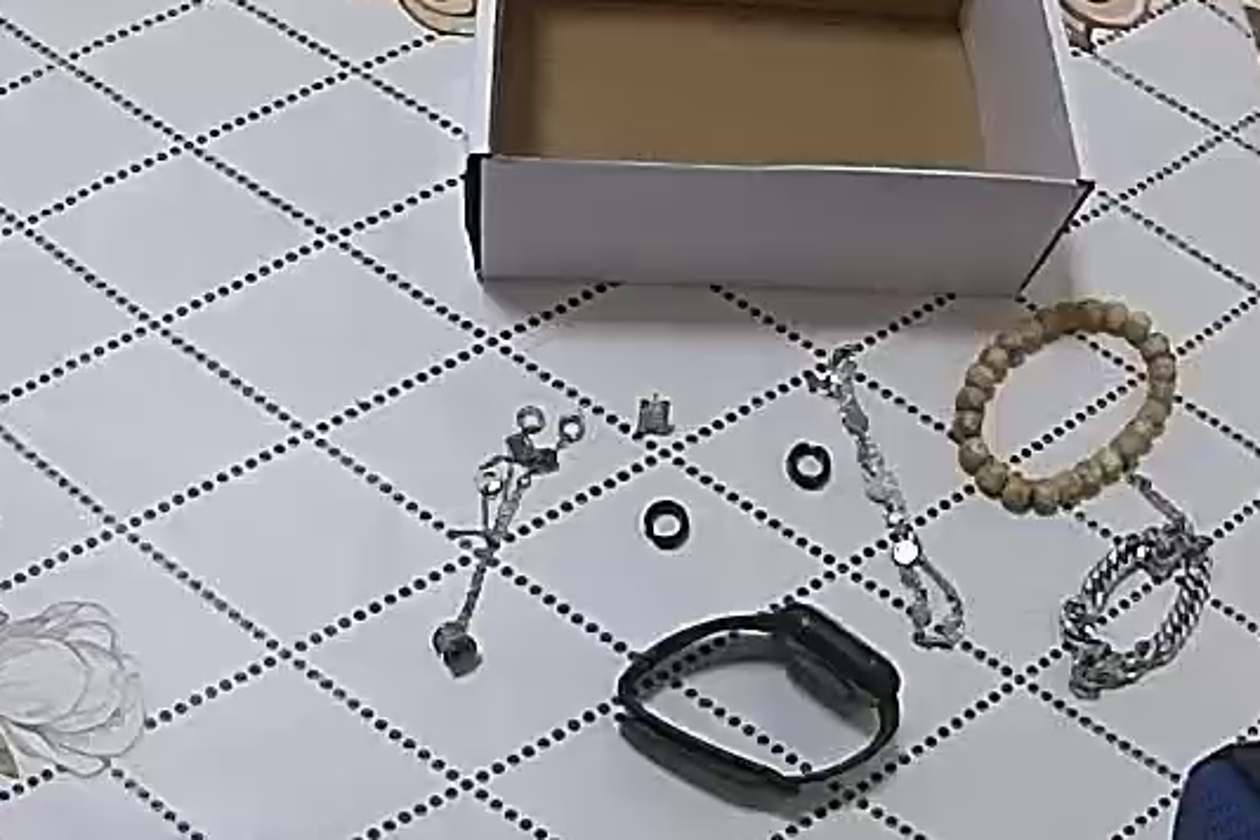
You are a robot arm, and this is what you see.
Query: In the photo, compared with the box at pixel (x=737, y=74), is the black watch down or up?
Result: down
Query: Would you say the black watch is narrower than 9.4 cm? Return a boolean.
Result: True
